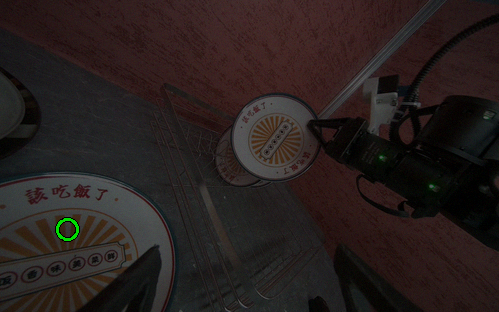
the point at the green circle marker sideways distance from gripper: 19 centimeters left
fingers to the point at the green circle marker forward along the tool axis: 7 centimeters
